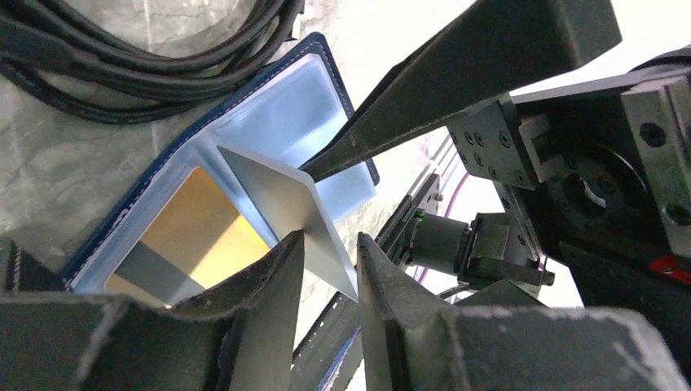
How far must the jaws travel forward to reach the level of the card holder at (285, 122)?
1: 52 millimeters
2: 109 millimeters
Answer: 1
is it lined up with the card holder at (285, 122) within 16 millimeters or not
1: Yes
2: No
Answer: 2
